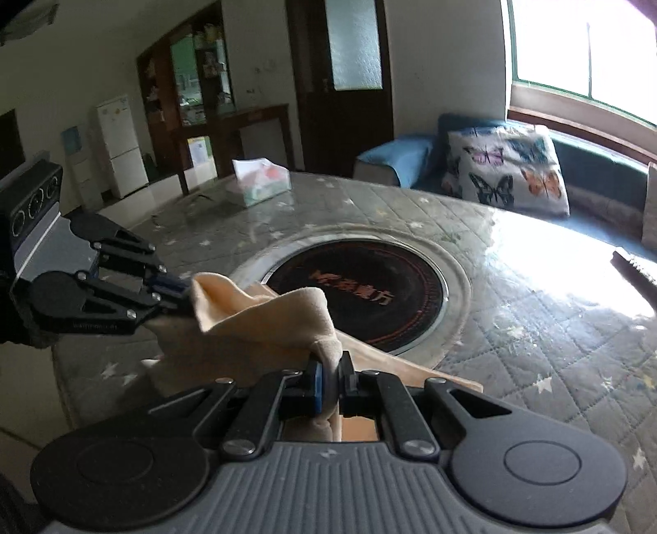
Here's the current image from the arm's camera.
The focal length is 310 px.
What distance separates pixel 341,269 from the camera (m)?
0.413 m
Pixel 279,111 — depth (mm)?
2262 mm
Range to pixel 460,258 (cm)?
40.3 cm
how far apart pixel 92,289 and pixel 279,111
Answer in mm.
2570 mm
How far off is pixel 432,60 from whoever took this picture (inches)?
57.3 in
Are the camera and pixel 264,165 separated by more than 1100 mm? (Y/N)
N
